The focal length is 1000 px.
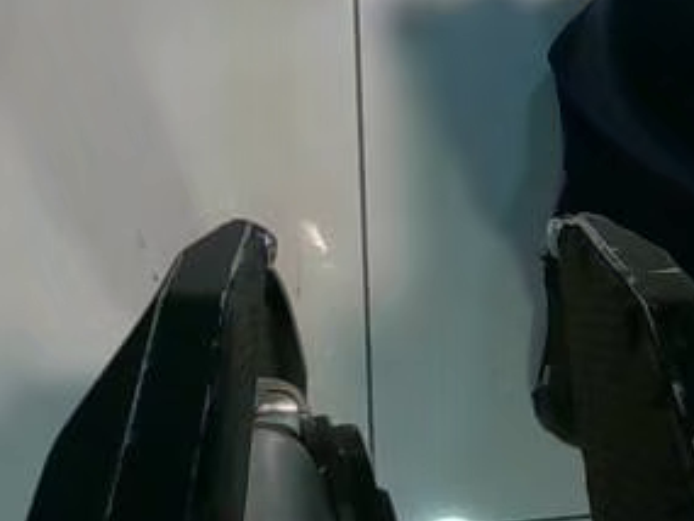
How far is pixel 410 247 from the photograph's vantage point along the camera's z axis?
65.2 centimetres

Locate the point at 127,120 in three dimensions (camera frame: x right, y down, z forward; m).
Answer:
(-0.138, -0.089, 0.603)

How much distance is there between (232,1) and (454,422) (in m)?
0.314

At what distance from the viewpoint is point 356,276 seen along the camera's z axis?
65.0 cm

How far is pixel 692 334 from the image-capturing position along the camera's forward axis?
0.085 meters

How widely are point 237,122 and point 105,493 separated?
0.546m

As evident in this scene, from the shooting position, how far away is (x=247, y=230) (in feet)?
0.331

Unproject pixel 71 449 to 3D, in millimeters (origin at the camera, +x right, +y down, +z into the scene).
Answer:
(-22, 14, 78)

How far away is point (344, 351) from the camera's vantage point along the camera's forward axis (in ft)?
2.155

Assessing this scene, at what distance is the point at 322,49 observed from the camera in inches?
23.89

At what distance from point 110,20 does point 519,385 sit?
361 mm

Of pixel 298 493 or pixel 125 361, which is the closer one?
pixel 125 361

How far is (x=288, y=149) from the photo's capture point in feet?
2.038

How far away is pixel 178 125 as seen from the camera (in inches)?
23.89

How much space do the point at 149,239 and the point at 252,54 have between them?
0.443ft

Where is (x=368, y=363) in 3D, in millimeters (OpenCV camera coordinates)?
(13, 66, 659)

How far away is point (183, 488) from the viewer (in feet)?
0.246

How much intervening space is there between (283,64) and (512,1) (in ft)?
0.513
